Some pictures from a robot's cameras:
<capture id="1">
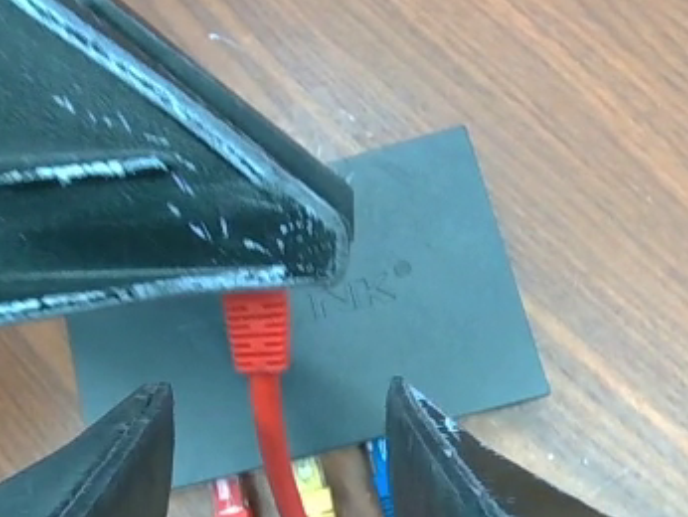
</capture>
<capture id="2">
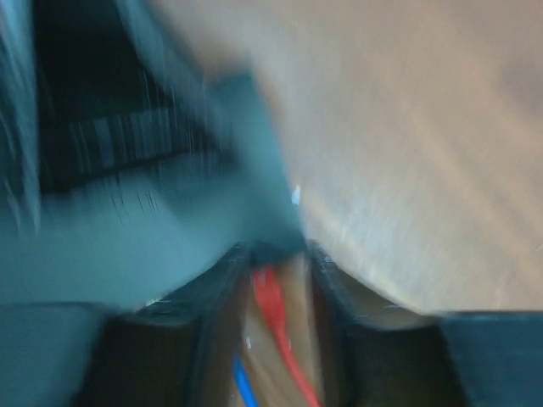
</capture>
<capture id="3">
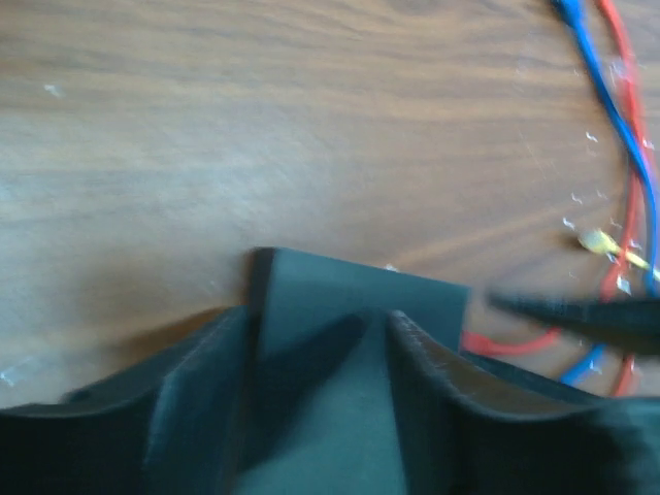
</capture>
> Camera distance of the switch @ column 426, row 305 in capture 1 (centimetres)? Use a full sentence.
The range from the camera to the switch @ column 426, row 305 in capture 1 is 27.0 centimetres.
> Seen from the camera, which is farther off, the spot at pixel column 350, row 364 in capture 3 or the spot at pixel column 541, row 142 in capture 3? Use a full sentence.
Given the spot at pixel column 350, row 364 in capture 3 and the spot at pixel column 541, row 142 in capture 3, the farther one from the lens is the spot at pixel column 541, row 142 in capture 3.
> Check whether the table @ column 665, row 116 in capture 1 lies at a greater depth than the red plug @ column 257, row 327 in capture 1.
Yep
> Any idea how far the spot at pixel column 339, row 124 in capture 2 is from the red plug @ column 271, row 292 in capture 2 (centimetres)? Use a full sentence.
The distance separating the spot at pixel column 339, row 124 in capture 2 and the red plug @ column 271, row 292 in capture 2 is roughly 9.9 centimetres.
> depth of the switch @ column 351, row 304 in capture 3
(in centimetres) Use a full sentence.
The range from the camera to the switch @ column 351, row 304 in capture 3 is 15.9 centimetres.
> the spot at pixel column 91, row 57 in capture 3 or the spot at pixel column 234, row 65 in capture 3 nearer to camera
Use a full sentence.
Weighing the spot at pixel column 91, row 57 in capture 3 against the spot at pixel column 234, row 65 in capture 3 for camera distance, the nearer is the spot at pixel column 91, row 57 in capture 3.
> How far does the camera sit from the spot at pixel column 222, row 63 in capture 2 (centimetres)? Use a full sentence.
The spot at pixel column 222, row 63 in capture 2 is at a depth of 18.1 centimetres.
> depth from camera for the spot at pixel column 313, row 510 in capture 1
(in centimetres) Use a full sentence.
The distance between the lens and the spot at pixel column 313, row 510 in capture 1 is 26.3 centimetres.
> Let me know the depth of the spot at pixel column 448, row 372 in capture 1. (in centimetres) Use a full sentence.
The spot at pixel column 448, row 372 in capture 1 has a depth from the camera of 26.4 centimetres.
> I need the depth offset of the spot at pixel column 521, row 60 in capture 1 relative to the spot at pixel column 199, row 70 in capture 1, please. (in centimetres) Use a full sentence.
The front-to-back separation from the spot at pixel column 199, row 70 in capture 1 back to the spot at pixel column 521, row 60 in capture 1 is 17.1 centimetres.
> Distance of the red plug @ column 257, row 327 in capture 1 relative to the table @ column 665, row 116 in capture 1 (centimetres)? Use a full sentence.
The distance from the table @ column 665, row 116 in capture 1 to the red plug @ column 257, row 327 in capture 1 is 21.8 centimetres.
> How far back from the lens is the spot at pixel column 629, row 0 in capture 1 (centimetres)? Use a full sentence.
From the lens, the spot at pixel column 629, row 0 in capture 1 is about 32.0 centimetres away.
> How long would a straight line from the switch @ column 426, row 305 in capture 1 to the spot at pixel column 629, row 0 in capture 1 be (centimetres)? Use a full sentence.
The switch @ column 426, row 305 in capture 1 and the spot at pixel column 629, row 0 in capture 1 sit about 15.1 centimetres from each other.
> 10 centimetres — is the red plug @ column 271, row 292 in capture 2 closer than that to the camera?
Nope
